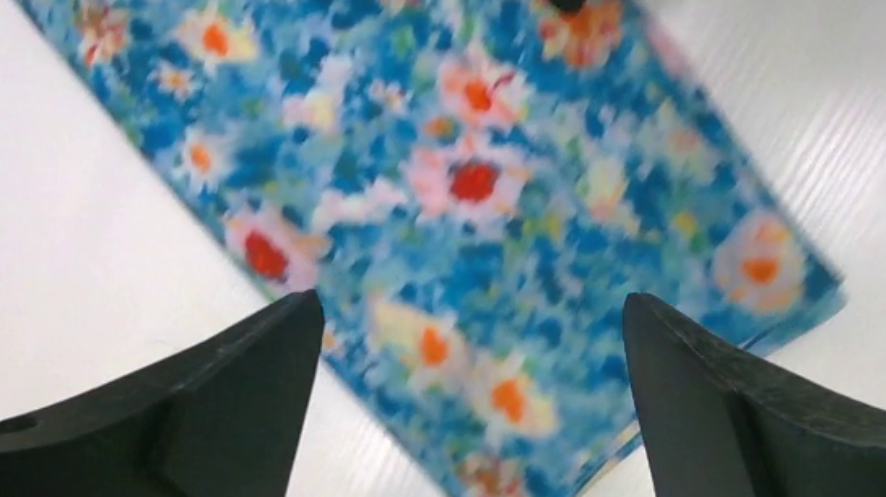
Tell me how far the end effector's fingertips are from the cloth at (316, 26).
19.2 centimeters

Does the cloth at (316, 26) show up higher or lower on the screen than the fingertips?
higher

